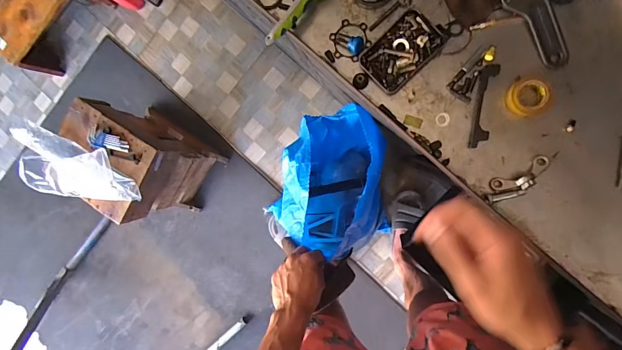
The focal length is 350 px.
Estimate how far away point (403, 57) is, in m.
0.39
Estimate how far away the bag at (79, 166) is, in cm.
97.3
